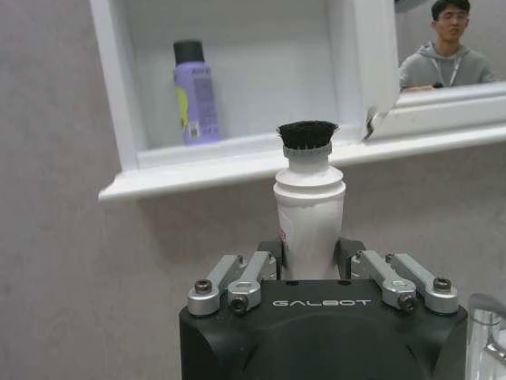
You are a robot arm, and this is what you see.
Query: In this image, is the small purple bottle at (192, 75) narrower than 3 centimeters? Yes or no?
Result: No.
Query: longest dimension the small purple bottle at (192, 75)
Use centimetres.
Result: ~12.1 centimeters.
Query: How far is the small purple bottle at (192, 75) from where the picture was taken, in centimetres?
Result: ~41.3 centimeters.
